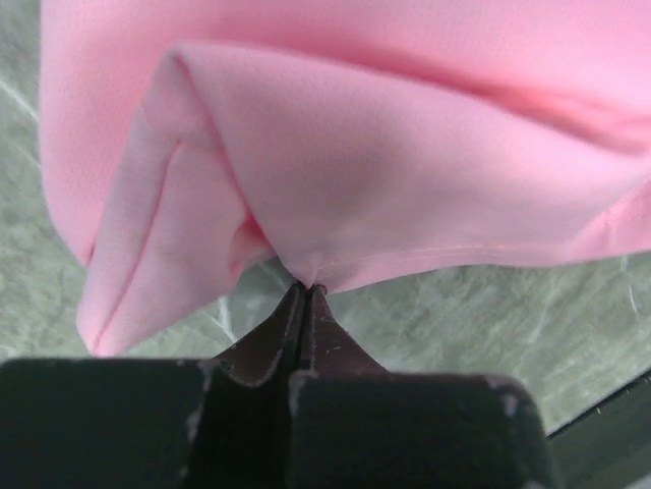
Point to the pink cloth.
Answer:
[386, 153]

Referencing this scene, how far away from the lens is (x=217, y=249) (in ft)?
0.339

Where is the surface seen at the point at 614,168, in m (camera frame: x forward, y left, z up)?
(0.120, -0.088, 0.024)

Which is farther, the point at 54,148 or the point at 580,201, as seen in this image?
the point at 580,201

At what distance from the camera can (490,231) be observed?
0.446ft

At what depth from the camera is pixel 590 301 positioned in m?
0.188

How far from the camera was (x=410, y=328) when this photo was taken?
17.4 cm

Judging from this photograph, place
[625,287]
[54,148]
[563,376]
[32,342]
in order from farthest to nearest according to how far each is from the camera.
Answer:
[563,376] → [625,287] → [32,342] → [54,148]

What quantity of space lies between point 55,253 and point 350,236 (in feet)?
0.311

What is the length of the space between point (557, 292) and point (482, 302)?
0.038m

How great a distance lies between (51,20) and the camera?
0.293ft

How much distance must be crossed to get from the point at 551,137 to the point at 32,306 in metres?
0.172

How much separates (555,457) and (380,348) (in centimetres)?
17.8

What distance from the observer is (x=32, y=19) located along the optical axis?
0.311 feet

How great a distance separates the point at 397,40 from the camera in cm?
10.1

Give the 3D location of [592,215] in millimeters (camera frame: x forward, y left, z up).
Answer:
(131, -89, 11)

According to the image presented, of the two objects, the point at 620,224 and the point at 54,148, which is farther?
the point at 620,224

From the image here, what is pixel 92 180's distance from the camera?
0.101 m
